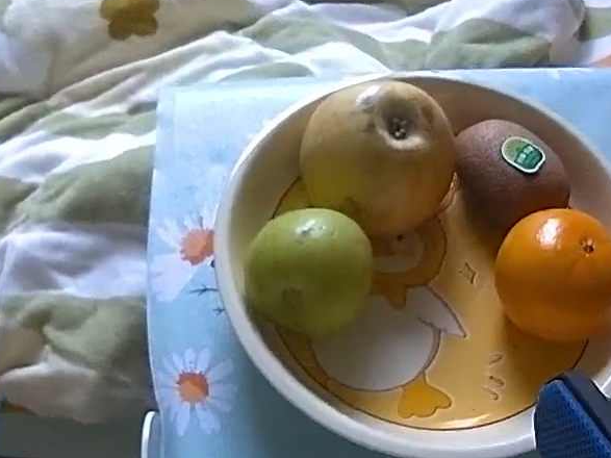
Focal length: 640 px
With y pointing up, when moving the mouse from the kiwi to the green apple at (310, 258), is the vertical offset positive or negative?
negative
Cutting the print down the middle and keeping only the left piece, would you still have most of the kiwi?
no
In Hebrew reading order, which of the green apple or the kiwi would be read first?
the kiwi
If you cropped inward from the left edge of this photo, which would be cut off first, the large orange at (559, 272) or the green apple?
the green apple
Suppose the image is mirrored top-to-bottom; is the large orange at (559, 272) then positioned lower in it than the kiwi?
no
